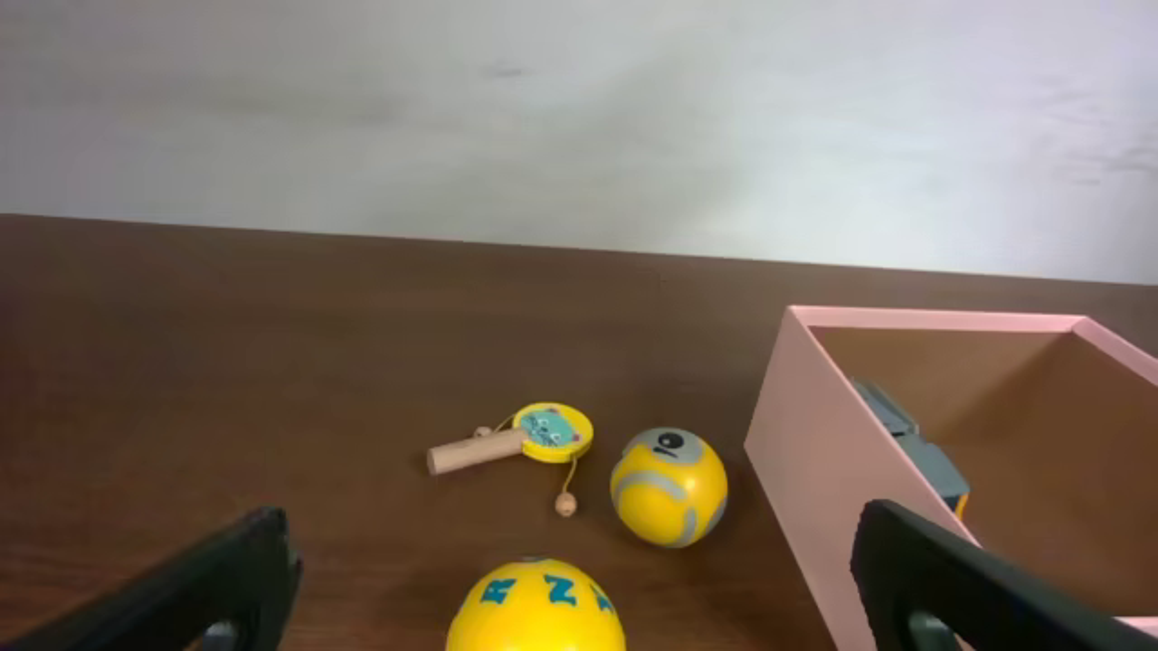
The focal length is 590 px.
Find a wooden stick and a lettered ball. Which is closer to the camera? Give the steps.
Wooden stick: pixel (456, 454), depth ≈ 32.5 cm
Lettered ball: pixel (670, 480), depth ≈ 27.3 cm
Compare the depths: 27.3 < 32.5
Answer: lettered ball
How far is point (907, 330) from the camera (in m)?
0.330
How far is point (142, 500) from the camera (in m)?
0.297
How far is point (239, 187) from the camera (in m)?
0.568
